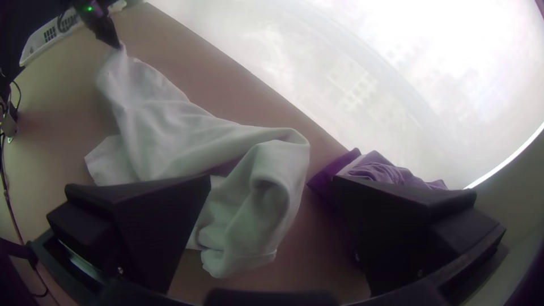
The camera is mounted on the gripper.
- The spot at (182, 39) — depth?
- 20.0 in
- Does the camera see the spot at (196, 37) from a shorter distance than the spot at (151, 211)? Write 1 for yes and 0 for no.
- 0
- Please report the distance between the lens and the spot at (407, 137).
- 22.4 in
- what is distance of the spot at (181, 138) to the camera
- 12.2 in
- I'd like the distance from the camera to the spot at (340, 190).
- 3.7 in
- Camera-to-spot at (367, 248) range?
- 2.6 in
